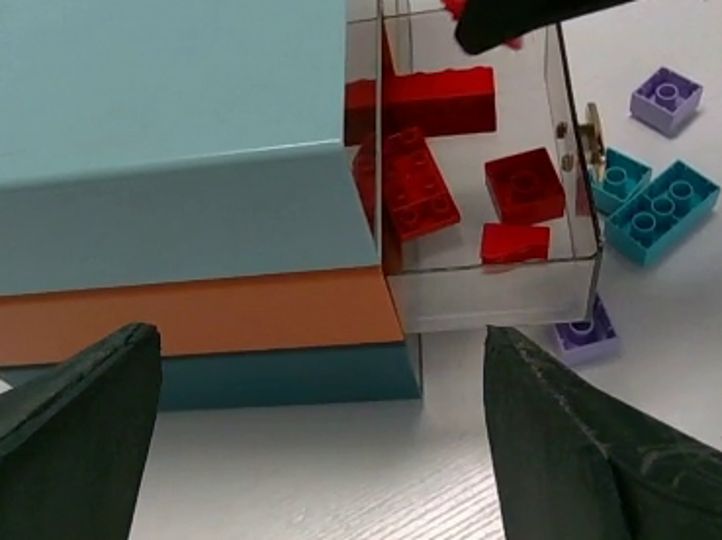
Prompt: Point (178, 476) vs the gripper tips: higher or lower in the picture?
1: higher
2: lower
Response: 2

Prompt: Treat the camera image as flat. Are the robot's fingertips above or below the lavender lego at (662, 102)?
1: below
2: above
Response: 1

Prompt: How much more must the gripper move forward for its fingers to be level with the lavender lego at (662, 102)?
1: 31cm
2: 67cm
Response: 1

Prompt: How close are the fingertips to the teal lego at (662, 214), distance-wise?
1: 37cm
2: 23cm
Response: 1

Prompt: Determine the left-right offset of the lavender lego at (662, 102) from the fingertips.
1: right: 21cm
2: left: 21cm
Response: 1

